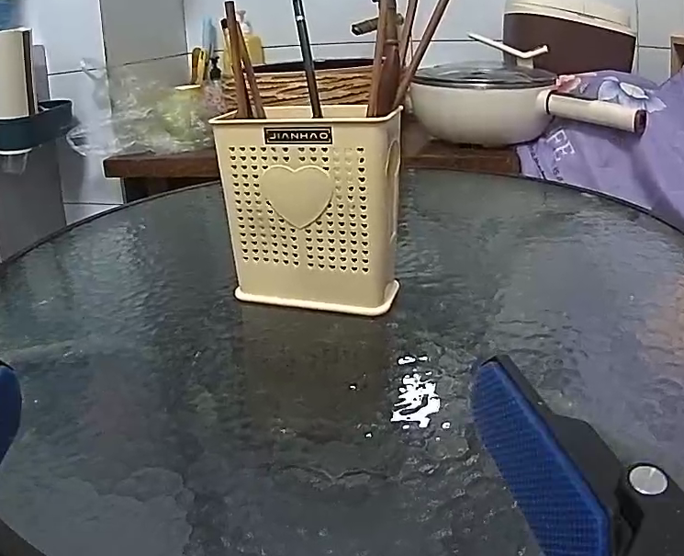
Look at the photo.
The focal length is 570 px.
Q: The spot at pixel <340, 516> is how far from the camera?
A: around 0.266 m
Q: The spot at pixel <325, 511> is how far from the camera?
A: around 0.269 m
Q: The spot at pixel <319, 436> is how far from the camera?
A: around 0.322 m
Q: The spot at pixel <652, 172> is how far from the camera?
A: around 0.775 m
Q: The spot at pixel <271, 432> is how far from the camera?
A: around 0.327 m
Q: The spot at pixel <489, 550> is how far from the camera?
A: around 0.240 m
